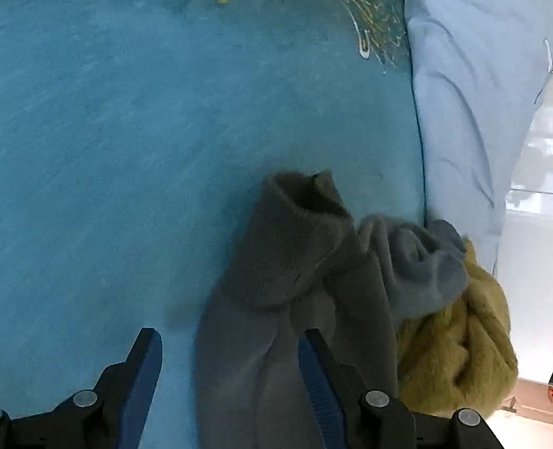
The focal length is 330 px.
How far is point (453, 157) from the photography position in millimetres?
383

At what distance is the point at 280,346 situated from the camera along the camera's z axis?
161 millimetres

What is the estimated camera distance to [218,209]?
147mm

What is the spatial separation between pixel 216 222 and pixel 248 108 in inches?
2.37

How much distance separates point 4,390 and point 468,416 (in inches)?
5.80

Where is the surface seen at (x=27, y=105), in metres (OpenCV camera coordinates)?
(-0.079, -0.042, 0.080)

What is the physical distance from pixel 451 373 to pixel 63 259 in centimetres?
25.4

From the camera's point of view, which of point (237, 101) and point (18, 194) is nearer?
point (18, 194)

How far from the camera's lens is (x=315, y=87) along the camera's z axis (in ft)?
0.663

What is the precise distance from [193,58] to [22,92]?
0.248 ft

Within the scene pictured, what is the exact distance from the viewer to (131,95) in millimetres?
110

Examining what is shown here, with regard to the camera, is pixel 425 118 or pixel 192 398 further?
pixel 425 118

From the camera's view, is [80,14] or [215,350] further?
[215,350]

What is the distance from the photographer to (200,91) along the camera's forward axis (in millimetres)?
135

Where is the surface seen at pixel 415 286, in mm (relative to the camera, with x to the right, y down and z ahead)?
(107, 44, 232)

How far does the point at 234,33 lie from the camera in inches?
5.82

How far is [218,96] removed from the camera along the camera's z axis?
0.143 metres

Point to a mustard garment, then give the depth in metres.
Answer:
(458, 350), 0.220 metres

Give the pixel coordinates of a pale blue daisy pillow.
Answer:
[480, 62]
